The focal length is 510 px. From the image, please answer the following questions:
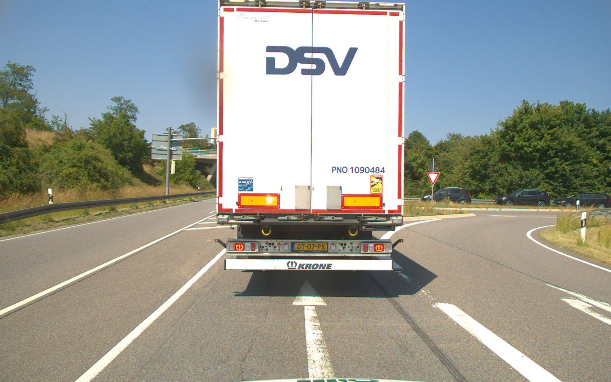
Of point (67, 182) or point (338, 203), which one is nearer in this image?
point (338, 203)

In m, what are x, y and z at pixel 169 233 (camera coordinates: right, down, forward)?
(-4.44, 1.38, 16.22)

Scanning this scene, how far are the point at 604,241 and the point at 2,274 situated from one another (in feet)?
59.7

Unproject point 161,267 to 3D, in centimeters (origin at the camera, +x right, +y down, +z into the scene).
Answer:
(-281, 143, 969)

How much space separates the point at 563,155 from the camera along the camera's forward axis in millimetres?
51502

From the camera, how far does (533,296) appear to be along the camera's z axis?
294 inches

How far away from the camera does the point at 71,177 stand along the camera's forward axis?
33.3 m

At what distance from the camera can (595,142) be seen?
2102 inches

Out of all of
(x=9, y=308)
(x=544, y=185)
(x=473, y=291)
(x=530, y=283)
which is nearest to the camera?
(x=9, y=308)

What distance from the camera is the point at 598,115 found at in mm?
54500

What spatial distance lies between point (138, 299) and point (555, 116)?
172ft

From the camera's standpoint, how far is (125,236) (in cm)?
1555

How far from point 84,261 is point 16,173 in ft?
63.6

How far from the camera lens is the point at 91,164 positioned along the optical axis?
34.5 meters

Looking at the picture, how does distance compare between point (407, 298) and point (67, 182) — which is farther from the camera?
point (67, 182)

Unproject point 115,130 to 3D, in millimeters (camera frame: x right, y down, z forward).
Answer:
(-26493, -7483, 69755)

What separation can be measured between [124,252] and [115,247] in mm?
1094

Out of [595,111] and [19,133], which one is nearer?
[19,133]

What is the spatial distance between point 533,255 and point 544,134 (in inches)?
1683

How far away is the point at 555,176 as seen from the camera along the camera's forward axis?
169ft

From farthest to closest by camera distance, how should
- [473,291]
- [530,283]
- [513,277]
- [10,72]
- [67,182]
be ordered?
[10,72]
[67,182]
[513,277]
[530,283]
[473,291]

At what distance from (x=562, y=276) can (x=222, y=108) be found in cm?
691

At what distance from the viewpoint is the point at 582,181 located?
167 feet
